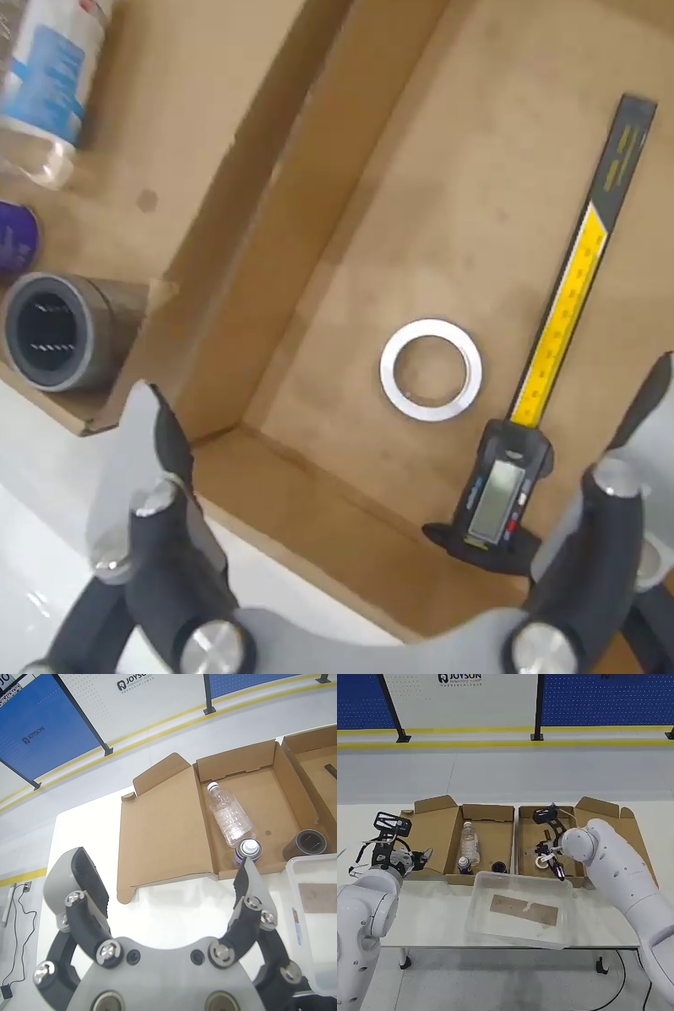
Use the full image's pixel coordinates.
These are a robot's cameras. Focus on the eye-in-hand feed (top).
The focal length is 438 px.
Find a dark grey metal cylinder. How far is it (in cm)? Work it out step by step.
Location: (65, 332)
Edge pixels: (0, 325), (132, 344)
Size in the image = √((132 - 0)² + (344 - 325)²) = 133 px
True size ≈ 5.8 cm
Depth = focal length · true size / size in the image = 438 · 5.8 / 133 = 19.1 cm
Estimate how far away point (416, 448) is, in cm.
22.9
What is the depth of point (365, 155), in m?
0.213
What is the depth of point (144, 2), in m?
0.230
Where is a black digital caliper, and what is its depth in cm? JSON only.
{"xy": [575, 284], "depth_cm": 20.2}
